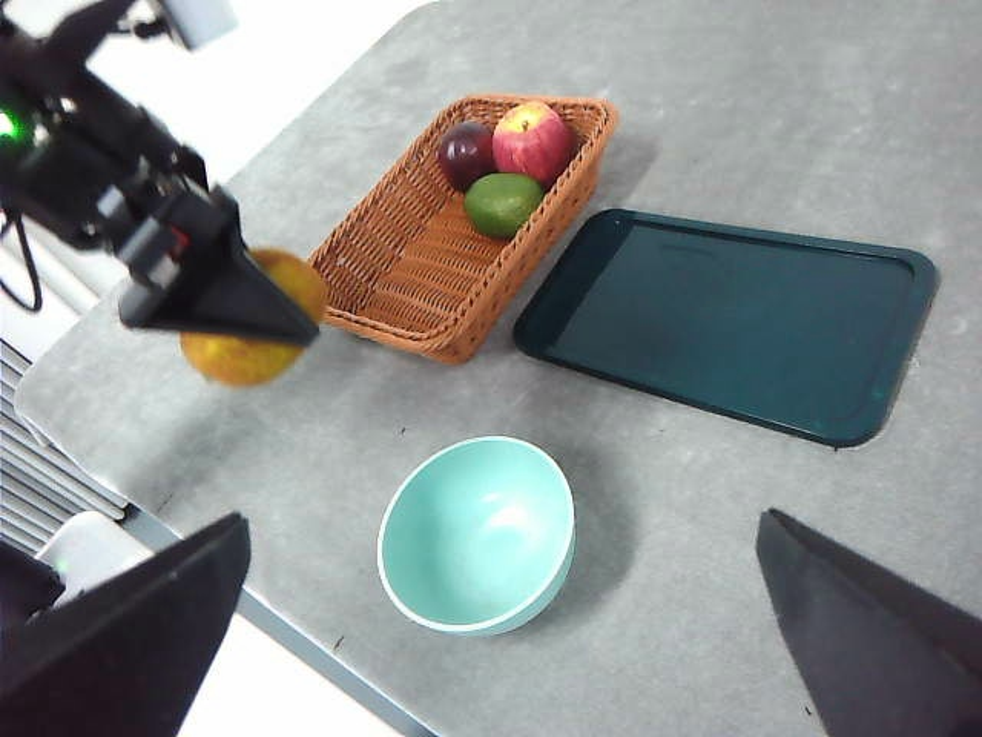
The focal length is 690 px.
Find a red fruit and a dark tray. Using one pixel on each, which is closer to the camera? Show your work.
Red fruit: pixel (533, 142), depth ≈ 58.5 cm
Dark tray: pixel (778, 330), depth ≈ 47.5 cm
Compare the depths: 47.5 < 58.5
Answer: dark tray
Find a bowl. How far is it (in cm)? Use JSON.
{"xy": [476, 536], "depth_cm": 44.9}
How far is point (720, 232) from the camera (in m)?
0.545
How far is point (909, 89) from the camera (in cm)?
58.3
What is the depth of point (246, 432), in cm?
59.1
